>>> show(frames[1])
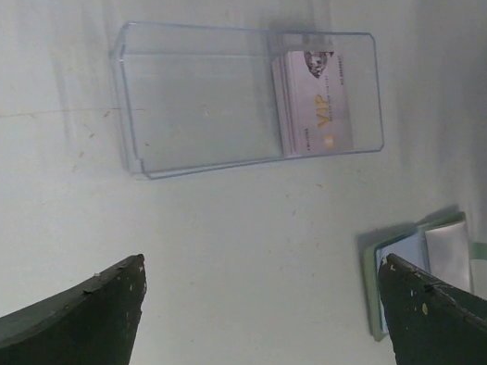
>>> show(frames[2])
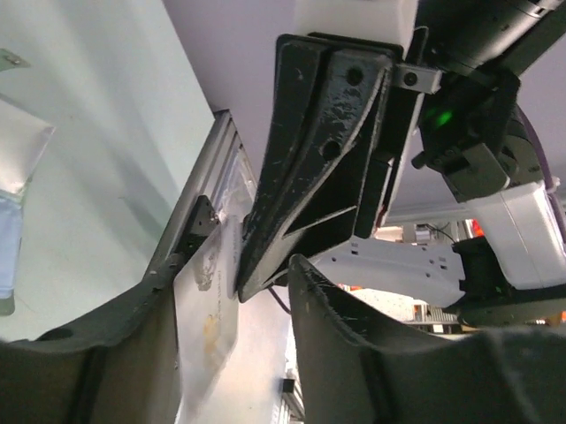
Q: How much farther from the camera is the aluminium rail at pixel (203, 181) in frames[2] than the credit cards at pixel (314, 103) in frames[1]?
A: 9.2 in
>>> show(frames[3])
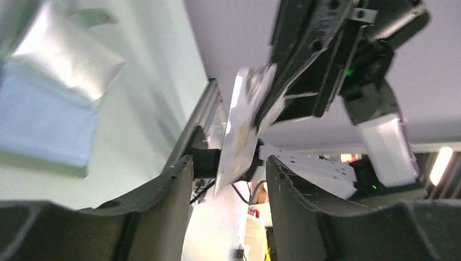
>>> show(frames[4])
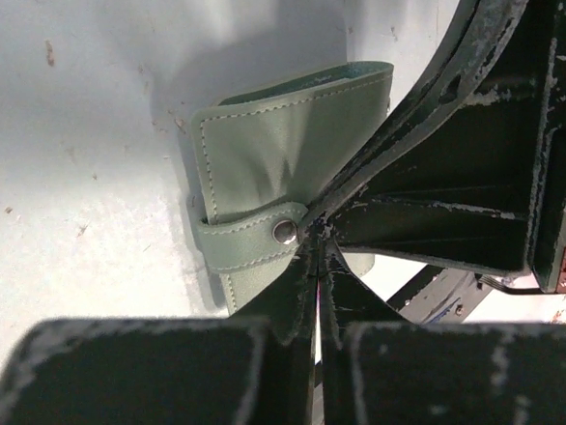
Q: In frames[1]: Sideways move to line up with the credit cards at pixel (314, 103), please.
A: right: 1.7 in
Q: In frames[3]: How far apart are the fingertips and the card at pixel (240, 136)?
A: 0.7 in
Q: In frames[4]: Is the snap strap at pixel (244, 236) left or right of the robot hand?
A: left
